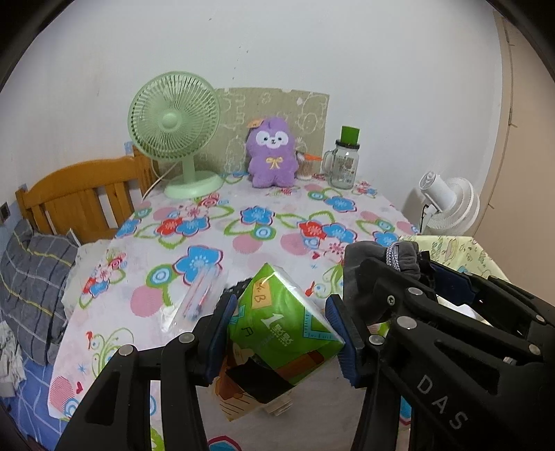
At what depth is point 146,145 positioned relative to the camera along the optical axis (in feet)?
1.23

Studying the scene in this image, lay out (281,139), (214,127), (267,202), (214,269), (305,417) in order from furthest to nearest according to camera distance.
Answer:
(281,139)
(267,202)
(214,127)
(214,269)
(305,417)

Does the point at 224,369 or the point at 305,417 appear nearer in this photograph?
the point at 224,369

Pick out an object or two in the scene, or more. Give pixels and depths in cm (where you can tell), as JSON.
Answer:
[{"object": "green tissue pack", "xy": [281, 323], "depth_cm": 8.6}, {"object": "grey checked pillow", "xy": [31, 278]}]

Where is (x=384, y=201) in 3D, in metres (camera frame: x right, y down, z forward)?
(0.305, -0.119, 0.564)

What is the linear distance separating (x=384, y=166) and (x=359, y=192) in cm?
25.2

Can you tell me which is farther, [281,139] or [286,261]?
[281,139]

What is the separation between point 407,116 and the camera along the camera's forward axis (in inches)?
23.51

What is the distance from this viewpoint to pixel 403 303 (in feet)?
0.23

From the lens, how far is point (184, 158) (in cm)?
44.0

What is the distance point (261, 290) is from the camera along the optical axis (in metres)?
0.09

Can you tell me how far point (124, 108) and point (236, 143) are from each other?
1.368ft

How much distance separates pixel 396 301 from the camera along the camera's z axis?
8.4 centimetres

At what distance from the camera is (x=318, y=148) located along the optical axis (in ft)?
2.16

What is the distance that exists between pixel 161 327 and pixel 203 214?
28.9cm

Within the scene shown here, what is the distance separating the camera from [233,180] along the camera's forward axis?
61.1 cm

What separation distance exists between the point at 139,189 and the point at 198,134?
395mm

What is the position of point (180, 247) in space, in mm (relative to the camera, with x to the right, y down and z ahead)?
(-176, 9, 350)
